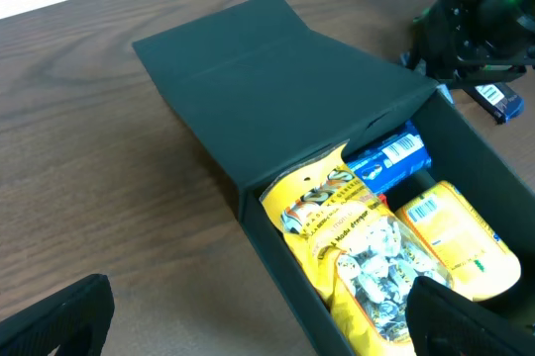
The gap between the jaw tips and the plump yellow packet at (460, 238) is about 22.8 centimetres.
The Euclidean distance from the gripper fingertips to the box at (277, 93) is 23.4 centimetres.
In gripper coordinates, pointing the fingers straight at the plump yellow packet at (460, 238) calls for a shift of 16.2 centimetres to the right and 8.3 centimetres down.
